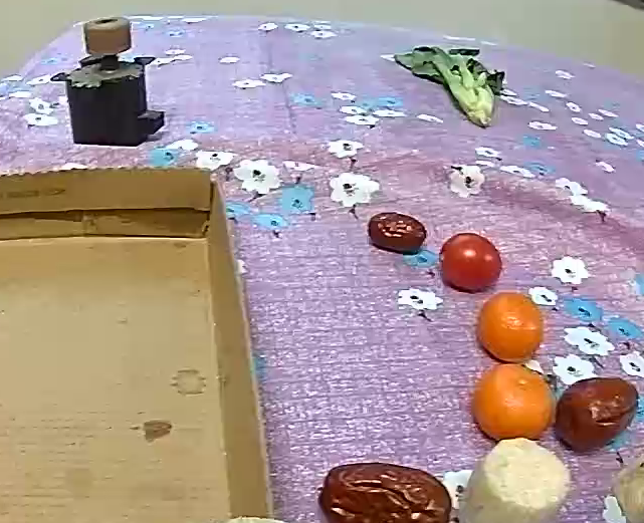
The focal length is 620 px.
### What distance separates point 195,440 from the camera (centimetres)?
Roughly 22.0 centimetres.

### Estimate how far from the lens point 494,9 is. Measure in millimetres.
About 1356 millimetres.

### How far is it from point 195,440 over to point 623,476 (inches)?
Straight line: 5.9 inches.

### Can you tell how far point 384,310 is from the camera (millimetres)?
That's 300 millimetres.

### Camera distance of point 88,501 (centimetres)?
Maybe 18.7 centimetres.

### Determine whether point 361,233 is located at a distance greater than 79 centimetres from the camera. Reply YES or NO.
NO.

